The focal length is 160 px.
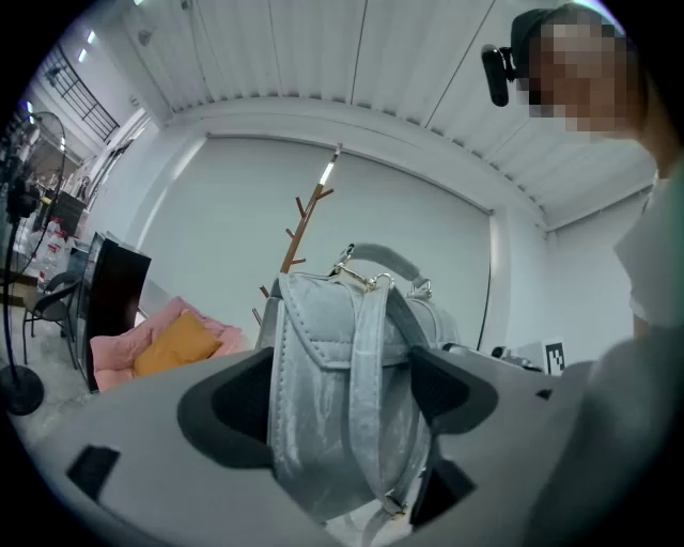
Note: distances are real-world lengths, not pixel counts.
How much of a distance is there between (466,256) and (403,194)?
2.586 feet

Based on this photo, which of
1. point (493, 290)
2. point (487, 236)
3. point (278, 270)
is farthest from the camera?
point (487, 236)

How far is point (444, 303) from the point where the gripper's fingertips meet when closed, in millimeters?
1300

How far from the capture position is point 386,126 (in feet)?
3.715

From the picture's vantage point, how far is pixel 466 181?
1248mm

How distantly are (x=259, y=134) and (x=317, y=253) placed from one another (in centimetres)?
152.7

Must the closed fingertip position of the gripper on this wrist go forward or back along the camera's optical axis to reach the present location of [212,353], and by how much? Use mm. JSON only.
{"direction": "forward", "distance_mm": 585}

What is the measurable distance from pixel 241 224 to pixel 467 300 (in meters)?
1.957

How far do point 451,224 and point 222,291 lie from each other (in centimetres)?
196.1

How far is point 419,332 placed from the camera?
3.38 inches

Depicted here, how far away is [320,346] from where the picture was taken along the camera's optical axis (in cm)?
6.9

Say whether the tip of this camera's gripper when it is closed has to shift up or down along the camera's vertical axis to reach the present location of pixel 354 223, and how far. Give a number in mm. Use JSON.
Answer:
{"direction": "up", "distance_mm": 415}

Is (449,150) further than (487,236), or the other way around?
(487,236)

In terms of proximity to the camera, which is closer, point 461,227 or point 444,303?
point 444,303

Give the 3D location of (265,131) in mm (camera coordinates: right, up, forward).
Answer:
(-823, 1459, 1271)

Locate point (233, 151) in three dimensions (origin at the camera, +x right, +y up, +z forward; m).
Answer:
(-1.181, 1.283, 1.279)

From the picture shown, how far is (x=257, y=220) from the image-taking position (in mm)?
1137

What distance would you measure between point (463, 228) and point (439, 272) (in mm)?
560

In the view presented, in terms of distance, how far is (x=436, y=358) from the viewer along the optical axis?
6.5 centimetres

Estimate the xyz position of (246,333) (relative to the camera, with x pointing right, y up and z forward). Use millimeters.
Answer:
(-673, -430, 968)

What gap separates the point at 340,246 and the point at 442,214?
99.7cm

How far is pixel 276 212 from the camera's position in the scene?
116.3cm

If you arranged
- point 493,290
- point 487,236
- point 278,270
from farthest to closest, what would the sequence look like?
point 487,236 → point 493,290 → point 278,270

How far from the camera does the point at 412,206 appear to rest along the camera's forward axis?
1274 millimetres

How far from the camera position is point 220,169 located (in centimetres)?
122.4

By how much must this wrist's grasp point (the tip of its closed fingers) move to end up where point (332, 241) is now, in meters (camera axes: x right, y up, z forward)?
(-0.091, 0.266, 1.037)
